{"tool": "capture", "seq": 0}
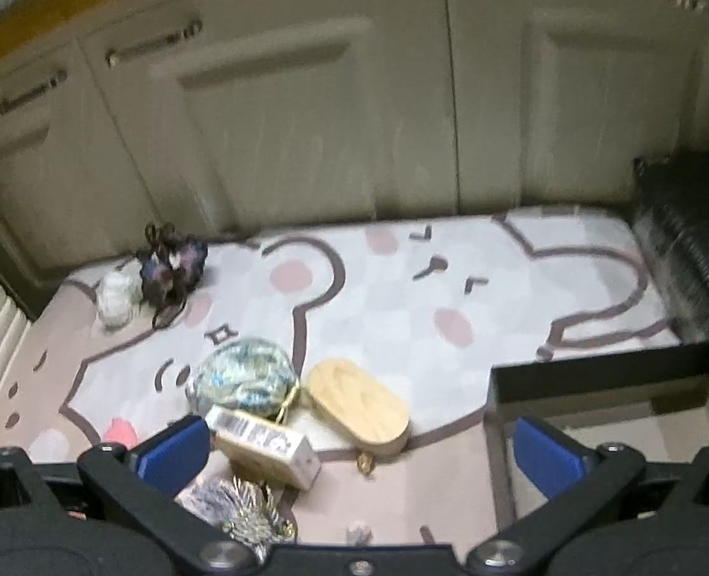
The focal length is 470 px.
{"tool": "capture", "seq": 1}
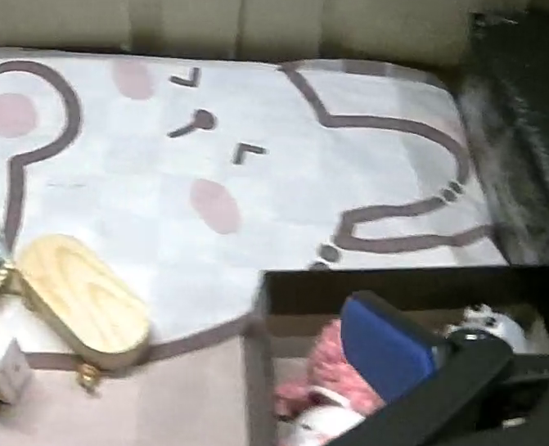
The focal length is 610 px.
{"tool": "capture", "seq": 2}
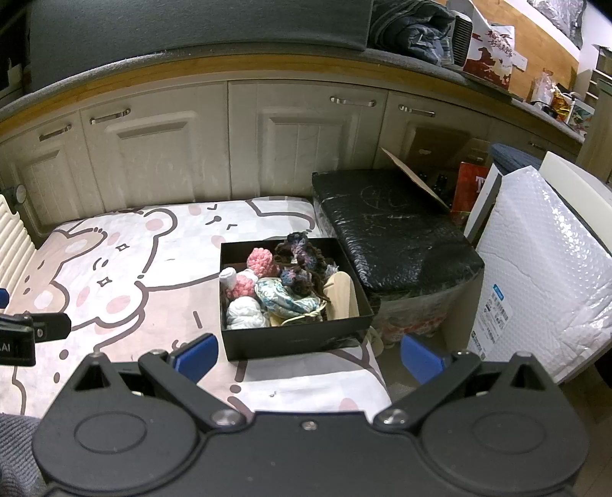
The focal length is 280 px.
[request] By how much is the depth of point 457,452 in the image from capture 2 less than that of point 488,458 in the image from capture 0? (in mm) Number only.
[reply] 272
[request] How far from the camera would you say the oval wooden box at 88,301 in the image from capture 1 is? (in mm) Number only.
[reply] 333
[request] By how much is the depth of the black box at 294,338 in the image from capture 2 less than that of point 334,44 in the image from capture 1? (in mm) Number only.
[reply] 154
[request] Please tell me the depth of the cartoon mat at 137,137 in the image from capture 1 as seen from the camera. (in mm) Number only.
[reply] 440
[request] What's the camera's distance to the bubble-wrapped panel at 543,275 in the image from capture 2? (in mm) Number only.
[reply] 294
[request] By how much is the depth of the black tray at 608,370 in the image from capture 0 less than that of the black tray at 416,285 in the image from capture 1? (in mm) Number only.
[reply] 49
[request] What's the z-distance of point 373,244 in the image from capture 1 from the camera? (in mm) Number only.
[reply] 419
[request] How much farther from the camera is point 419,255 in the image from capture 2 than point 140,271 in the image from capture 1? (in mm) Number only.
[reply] 77
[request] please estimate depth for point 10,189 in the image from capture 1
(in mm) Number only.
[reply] 395
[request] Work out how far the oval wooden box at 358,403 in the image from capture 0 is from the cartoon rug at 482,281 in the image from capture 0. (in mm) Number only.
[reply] 177
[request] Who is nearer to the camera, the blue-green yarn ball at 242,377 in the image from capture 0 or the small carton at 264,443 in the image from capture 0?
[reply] small carton
